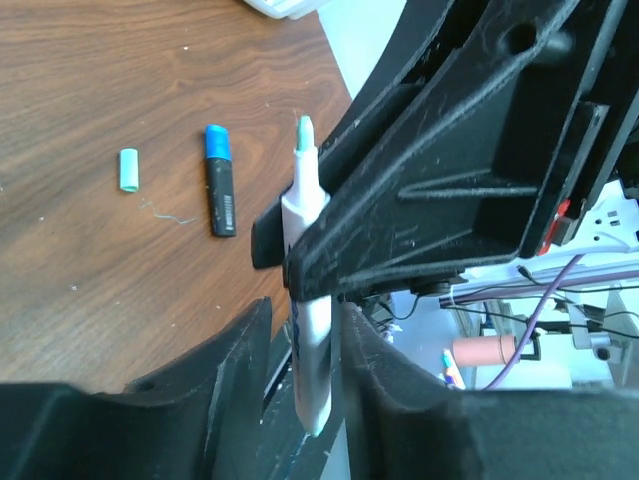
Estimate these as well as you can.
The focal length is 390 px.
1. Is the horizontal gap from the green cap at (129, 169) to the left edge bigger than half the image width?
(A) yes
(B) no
B
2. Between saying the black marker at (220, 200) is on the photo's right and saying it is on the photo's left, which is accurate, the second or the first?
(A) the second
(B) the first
A
